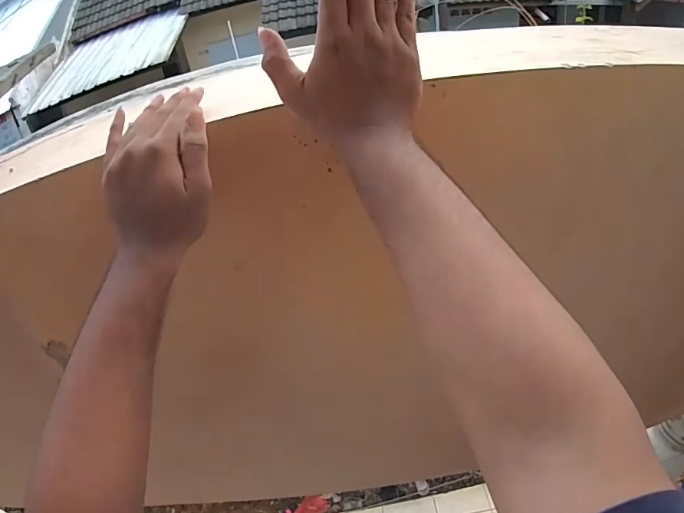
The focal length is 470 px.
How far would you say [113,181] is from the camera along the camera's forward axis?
35.1 centimetres

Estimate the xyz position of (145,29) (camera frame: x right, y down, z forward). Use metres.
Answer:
(-5.185, -5.753, 10.312)

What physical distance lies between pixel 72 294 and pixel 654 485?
2.014 feet

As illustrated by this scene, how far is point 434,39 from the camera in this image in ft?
1.491

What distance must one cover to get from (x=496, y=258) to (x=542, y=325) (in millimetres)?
52

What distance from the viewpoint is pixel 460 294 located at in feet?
0.837

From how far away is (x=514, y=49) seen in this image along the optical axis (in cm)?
40.9

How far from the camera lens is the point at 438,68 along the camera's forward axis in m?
0.382

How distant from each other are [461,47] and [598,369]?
345 millimetres

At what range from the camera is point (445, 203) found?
0.286 metres

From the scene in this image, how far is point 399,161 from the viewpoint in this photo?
1.020ft

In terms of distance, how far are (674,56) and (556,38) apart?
133 mm

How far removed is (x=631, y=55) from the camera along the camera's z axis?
379 millimetres

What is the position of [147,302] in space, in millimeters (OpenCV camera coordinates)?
(-149, 34, 335)

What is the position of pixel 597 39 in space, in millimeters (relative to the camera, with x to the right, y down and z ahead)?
(272, -243, 420)

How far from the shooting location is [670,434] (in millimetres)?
1108
